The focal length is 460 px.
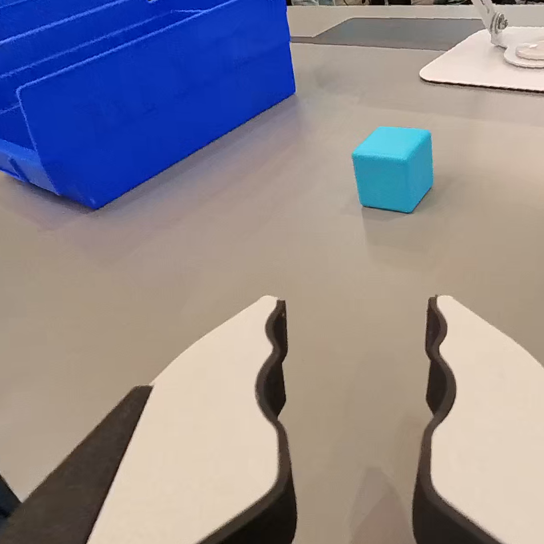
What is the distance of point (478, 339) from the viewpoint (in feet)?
0.319

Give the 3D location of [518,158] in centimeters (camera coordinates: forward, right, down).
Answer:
(33.2, 18.7, -8.4)

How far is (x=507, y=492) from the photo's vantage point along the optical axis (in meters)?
0.061

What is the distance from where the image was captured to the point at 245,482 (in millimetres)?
70

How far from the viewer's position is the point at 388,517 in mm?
160

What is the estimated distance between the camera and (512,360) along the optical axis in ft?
0.293

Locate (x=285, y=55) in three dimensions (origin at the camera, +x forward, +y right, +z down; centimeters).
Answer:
(53.0, 2.3, -22.3)

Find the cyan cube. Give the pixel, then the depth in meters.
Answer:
[393, 170], 0.299 meters

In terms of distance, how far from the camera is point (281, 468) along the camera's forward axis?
0.072 metres

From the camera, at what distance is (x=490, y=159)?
34.1 centimetres

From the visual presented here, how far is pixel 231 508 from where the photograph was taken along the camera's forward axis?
66 millimetres
